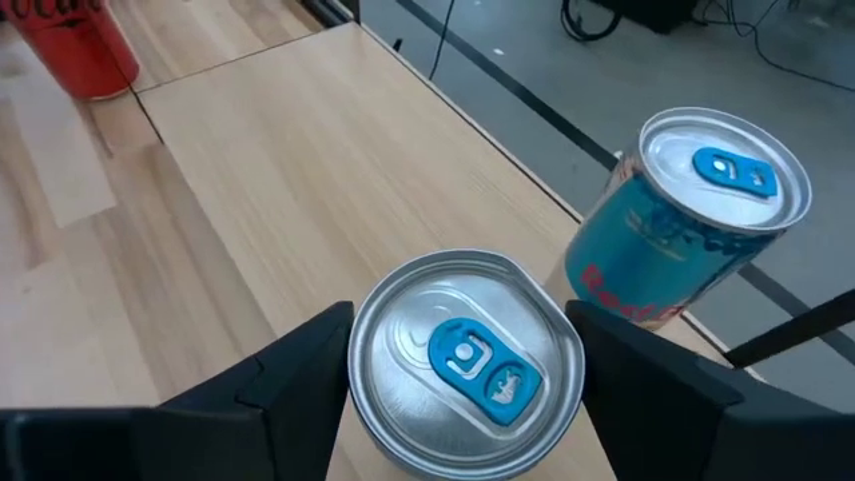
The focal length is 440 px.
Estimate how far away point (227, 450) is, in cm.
5.1
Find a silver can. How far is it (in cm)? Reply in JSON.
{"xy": [465, 364], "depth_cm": 9.1}
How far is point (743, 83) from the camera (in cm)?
189.8
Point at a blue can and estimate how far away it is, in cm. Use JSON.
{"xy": [688, 221], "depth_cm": 13.3}
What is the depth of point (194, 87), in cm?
34.6
